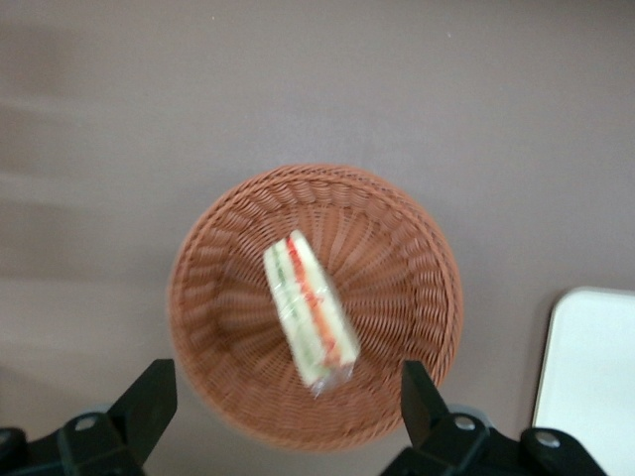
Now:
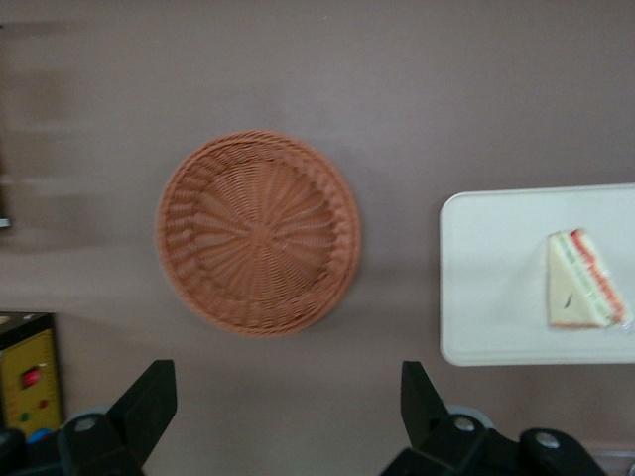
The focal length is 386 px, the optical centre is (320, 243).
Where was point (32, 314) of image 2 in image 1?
out of view
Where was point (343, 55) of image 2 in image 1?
[465, 87]
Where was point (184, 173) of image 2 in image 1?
[229, 206]
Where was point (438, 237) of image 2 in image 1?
[542, 341]
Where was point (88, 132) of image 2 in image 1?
[93, 123]
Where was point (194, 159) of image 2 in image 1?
[249, 190]
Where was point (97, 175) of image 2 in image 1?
[94, 183]
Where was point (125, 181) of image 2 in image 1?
[133, 199]
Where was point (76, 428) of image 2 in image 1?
on the gripper
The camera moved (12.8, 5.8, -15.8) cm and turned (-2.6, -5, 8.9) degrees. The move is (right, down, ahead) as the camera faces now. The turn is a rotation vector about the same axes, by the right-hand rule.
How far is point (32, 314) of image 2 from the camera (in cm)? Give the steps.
Same point in image 1: out of view, so can't triangulate
Depth by eye ≈ 62.6 cm
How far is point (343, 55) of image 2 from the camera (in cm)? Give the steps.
Same point in image 1: (465, 87)
Lens distortion: small
With the camera's turn undone = (465, 87) rotated by (2.6, 5, -8.9) degrees = (479, 36)
Shift in x = 479 − 343 = 136 px
Pixels from centre = 479 − 320 = 159 px
Depth = (focal length × move right − pixels from centre × move ahead) / shift = (386 × 12.8 − 159 × (-15.8)) / 136 = (4940.8 − (-2512.2)) / 136 = 7453 / 136 = 54.8 cm
